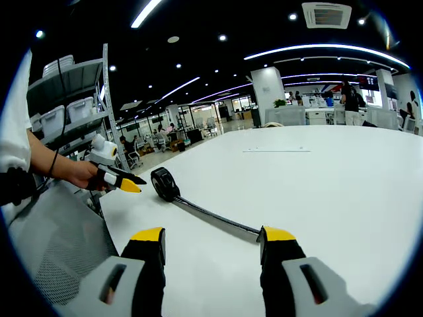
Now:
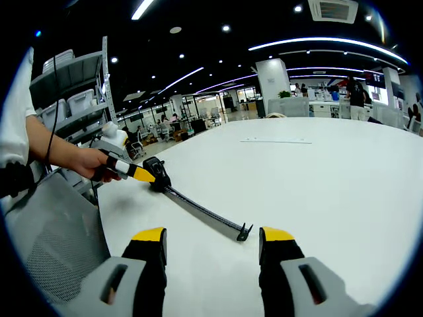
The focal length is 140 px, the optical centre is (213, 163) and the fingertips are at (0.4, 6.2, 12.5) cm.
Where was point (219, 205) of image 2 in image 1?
[228, 211]
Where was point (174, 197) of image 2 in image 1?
[186, 206]
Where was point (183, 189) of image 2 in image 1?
[193, 199]
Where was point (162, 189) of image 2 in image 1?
[172, 199]
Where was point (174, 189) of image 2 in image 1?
[185, 199]
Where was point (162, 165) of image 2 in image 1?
[171, 176]
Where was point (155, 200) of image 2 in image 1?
[164, 209]
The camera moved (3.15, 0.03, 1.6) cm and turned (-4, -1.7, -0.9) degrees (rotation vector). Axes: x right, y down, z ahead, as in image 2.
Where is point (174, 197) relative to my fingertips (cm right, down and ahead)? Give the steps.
Match in image 1: (186, 206)
Lens distortion: small
Without the rotation = (186, 206) rotated by (4, 1.7, 0.9) degrees = (190, 195)
Shift in x = 190 - 174 = 16 px
Pixels from centre = 190 - 213 = -23 px
Depth = (focal length × move right - pixels from centre × move ahead) / shift = (140 × 3.15 - (-23) × 1.6) / 16 = (441 - (-36.8)) / 16 = 477.8 / 16 = 29.9 cm
Right of the camera ≈ -8.6 cm
Down from the camera ≈ 7.6 cm
Offset = (right, down, depth) - fingertips = (-8.6, 7.6, 29.9) - (0.4, 6.2, 12.5) = (-9.0, 1.4, 17.4) cm
Between the fingers? no
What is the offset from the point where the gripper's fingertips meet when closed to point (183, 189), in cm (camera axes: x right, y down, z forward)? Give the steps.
Match in image 1: (193, 199)
Lens distortion: small
Without the rotation = (193, 199) rotated by (4, 1.7, 0.9) degrees = (197, 188)
Shift in x = 197 - 183 = 14 px
Pixels from centre = 197 - 213 = -16 px
Depth = (focal length × move right - pixels from centre × move ahead) / shift = (140 × 3.15 - (-16) × 1.6) / 14 = (441 - (-25.6)) / 14 = 466.6 / 14 = 33.3 cm
Right of the camera ≈ -7.4 cm
Down from the camera ≈ 6.5 cm
Offset = (right, down, depth) - fingertips = (-7.4, 6.5, 33.3) - (0.4, 6.2, 12.5) = (-7.8, 0.3, 20.8) cm
Between the fingers? no
